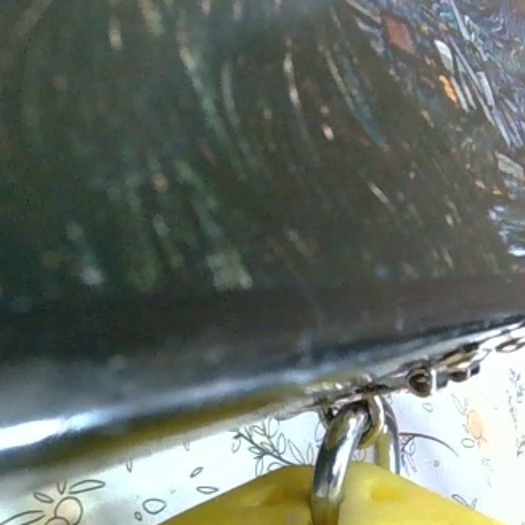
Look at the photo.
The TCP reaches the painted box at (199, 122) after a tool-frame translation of 0.4in to the left, 2.4in up and 0.7in back.
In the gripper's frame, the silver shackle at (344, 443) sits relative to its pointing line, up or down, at 0.5in up.
